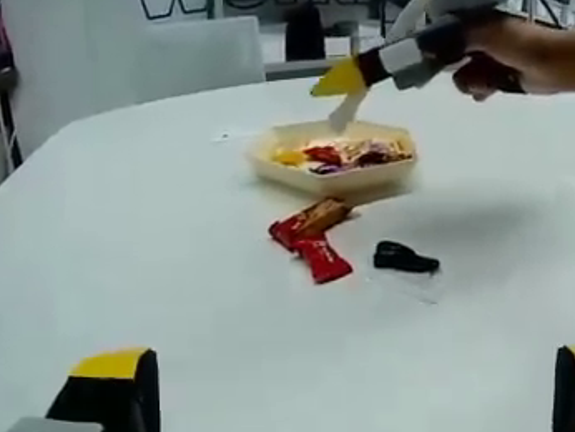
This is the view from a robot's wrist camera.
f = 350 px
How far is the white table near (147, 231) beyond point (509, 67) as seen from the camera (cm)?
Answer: 10.1 centimeters.
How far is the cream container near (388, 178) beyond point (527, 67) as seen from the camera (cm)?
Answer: 14.6 centimeters.
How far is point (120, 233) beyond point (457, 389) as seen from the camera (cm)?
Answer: 18.4 centimeters.
